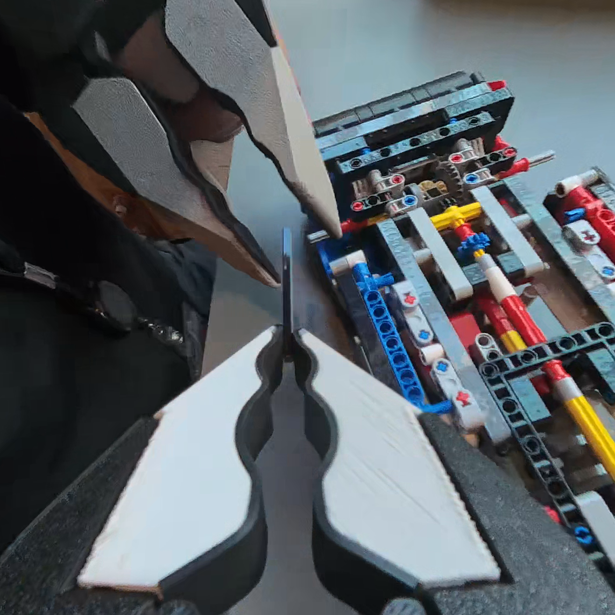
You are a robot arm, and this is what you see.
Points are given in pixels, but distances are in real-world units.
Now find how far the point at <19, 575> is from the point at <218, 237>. Approximately 130 millimetres.
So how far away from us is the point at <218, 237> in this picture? Approximately 170 millimetres.
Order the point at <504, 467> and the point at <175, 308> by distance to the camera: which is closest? The point at <504, 467>.
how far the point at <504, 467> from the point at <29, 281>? Approximately 222 millimetres.
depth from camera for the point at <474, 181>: Approximately 231 millimetres.
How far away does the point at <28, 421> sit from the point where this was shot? Approximately 179 millimetres.
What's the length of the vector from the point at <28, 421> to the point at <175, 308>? Approximately 127 millimetres.
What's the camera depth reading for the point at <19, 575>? Approximately 56 millimetres.
